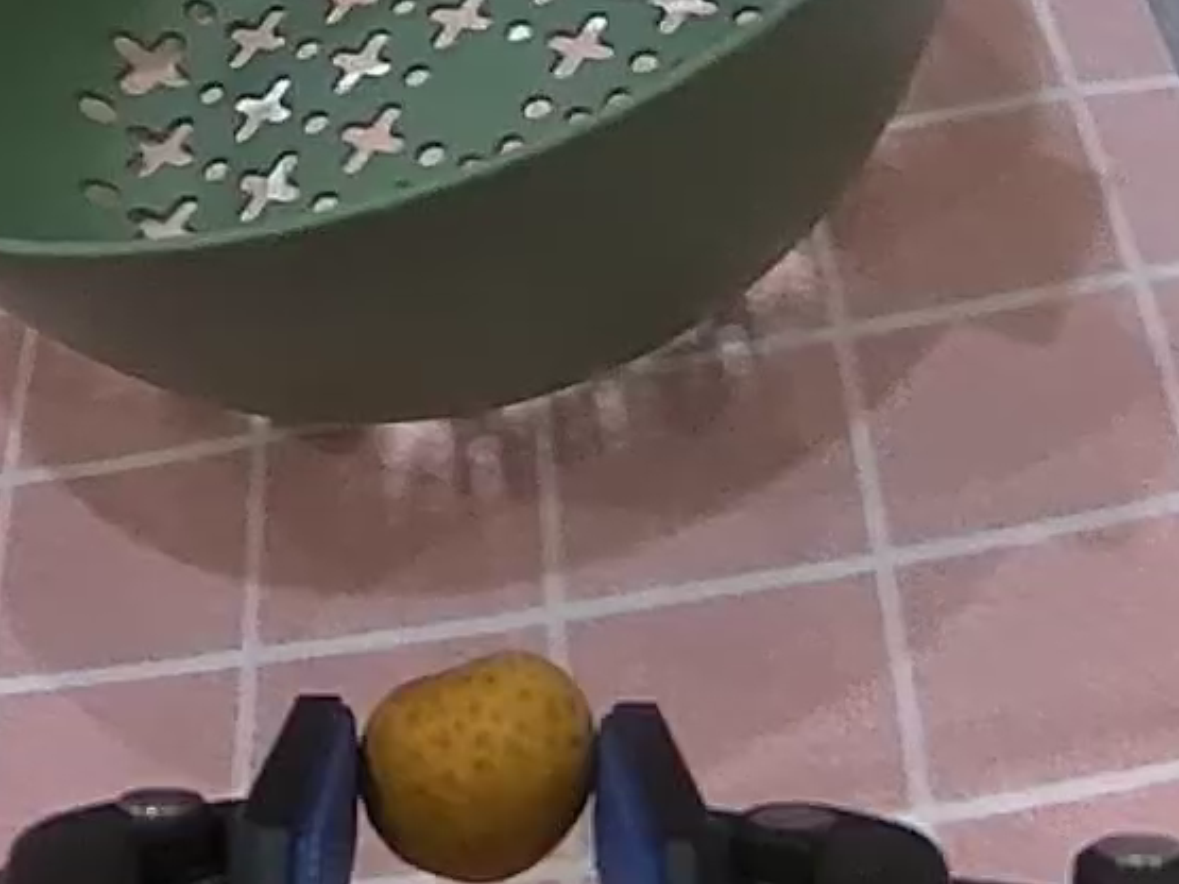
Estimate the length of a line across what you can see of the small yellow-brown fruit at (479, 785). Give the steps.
Physical span ≈ 1.9 cm
Opposite edges: (479, 659), (479, 880)
Span in pixels = 880 - 659 = 221 px
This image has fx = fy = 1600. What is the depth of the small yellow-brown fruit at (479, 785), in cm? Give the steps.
Distance = focal length · physical span / span in pixels = 1600 · 1.9 / 221 = 13.8 cm
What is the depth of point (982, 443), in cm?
22.6
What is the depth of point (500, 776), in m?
0.13
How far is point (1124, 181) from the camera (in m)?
0.24
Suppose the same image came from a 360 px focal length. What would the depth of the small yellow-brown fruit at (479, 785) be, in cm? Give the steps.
Distance = focal length · physical span / span in pixels = 360 · 1.9 / 221 = 3.1 cm
